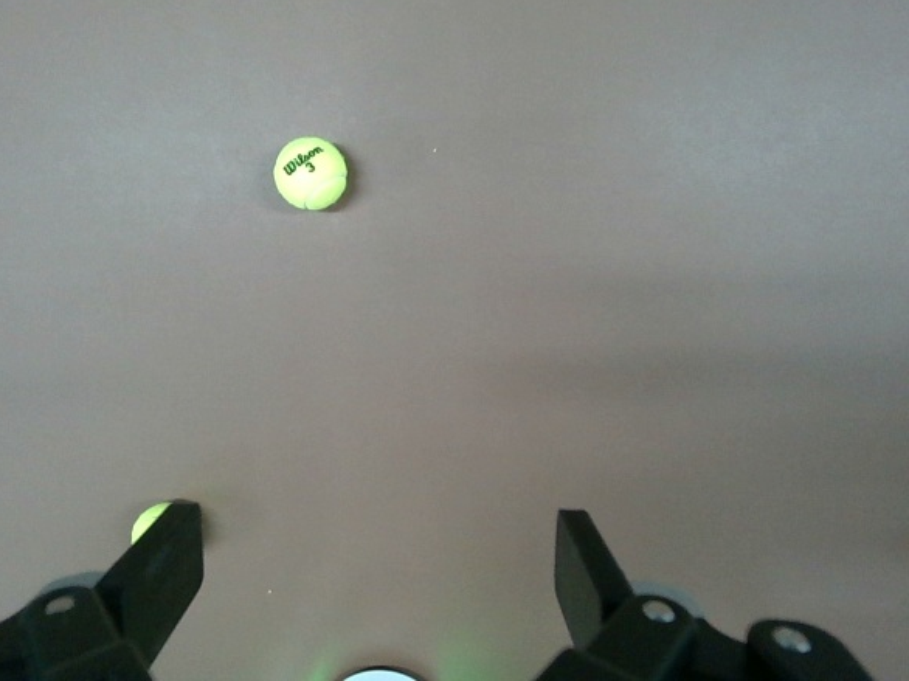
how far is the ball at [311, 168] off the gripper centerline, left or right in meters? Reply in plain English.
The TCP must translate sideways to align with the ball at [311, 168], by 0.087 metres to the left.

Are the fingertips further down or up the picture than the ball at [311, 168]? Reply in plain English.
The fingertips are further down in the picture.

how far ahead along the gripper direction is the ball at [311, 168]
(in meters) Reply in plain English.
The ball at [311, 168] lies ahead of the gripper tips, along the gripper axis, by 0.396 metres.

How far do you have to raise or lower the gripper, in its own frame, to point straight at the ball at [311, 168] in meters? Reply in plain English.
From the hand camera's perspective, the ball at [311, 168] is offset from the gripper centerline by 0.161 metres up.

